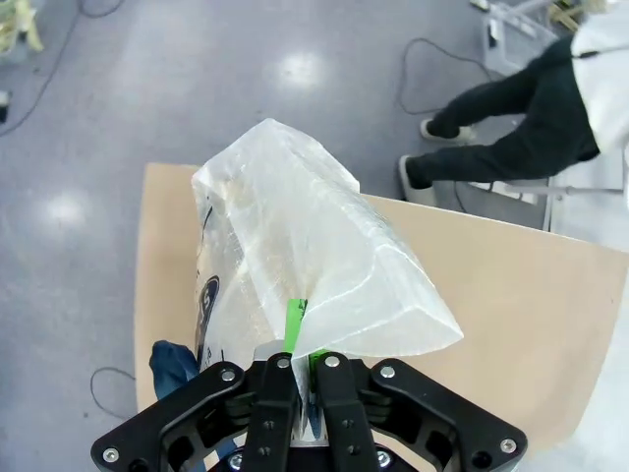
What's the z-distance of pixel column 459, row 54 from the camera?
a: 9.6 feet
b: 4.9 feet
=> b
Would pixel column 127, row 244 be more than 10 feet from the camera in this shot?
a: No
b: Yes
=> a
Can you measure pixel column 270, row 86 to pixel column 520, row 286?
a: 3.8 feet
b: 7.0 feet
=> a
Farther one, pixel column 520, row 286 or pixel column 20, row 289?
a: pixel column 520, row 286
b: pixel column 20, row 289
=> b
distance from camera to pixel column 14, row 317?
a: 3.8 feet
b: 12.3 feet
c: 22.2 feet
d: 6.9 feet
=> a
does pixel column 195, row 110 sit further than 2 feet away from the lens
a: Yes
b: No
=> a
